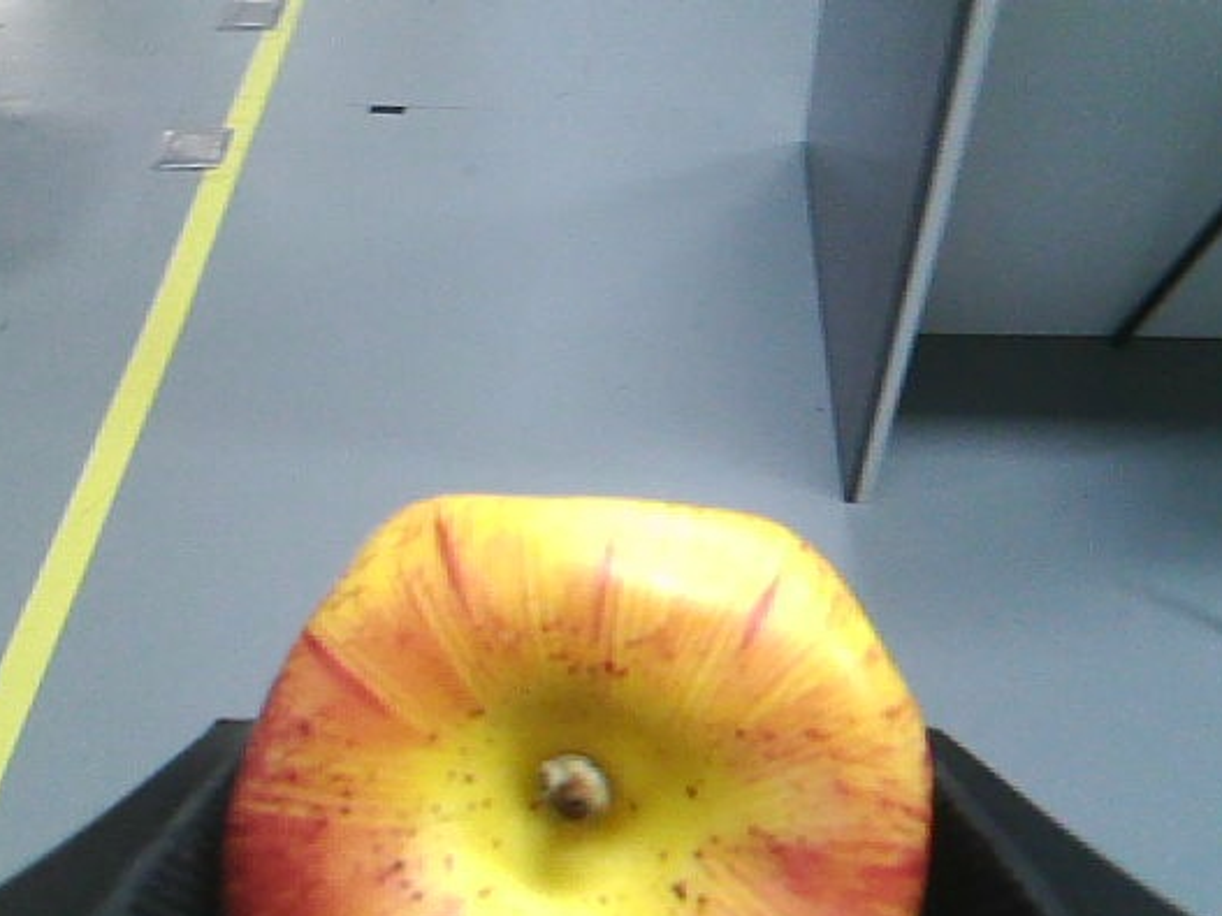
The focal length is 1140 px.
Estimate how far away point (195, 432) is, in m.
1.598
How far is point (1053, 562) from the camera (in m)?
1.423
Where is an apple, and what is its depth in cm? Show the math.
Pixel: (578, 829)
Edges: (233, 804), (928, 804)
Span in the image = 928 − 233 = 695 px
True span ≈ 6.7 cm
Distance from the camera = focal length × true span ÷ span in the image = 1140 × 6.7 ÷ 695 = 11.0 cm
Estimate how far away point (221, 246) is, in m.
1.845
